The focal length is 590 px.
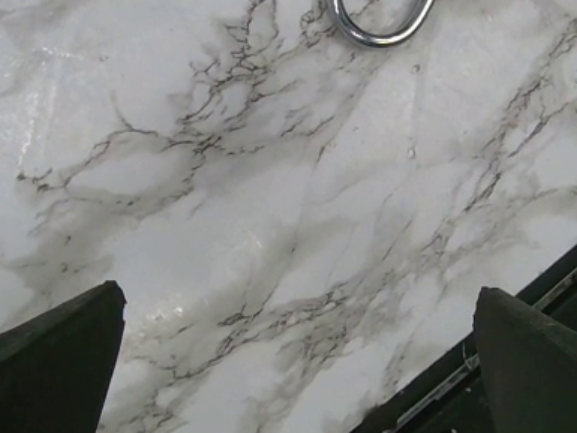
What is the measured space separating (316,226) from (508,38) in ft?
0.487

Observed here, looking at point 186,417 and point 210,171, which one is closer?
point 210,171

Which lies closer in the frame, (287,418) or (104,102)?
(104,102)

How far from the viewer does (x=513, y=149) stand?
1.085 feet

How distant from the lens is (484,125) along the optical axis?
324 mm

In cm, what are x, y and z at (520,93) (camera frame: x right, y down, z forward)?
(13.1, -6.9, 32.5)

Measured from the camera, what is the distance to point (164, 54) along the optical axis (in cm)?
28.0

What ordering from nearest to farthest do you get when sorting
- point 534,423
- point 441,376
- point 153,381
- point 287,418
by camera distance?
point 534,423 → point 153,381 → point 287,418 → point 441,376

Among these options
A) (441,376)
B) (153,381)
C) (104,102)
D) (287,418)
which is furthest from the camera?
(441,376)

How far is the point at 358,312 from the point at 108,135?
16.1 centimetres

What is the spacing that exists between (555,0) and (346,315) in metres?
0.210

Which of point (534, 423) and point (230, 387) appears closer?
point (534, 423)

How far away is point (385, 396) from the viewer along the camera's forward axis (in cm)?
34.2

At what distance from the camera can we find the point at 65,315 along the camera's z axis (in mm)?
121

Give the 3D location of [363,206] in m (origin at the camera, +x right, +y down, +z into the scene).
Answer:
(0.041, -0.006, 0.316)

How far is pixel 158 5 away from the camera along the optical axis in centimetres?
27.5

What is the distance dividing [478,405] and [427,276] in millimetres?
97

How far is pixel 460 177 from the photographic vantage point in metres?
0.326

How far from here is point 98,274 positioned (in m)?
0.291

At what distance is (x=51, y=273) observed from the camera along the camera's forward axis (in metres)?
0.286

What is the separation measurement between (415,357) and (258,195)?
136mm

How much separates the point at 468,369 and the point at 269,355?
130mm

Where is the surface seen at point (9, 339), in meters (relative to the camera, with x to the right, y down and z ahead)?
(-0.050, 0.022, 0.108)
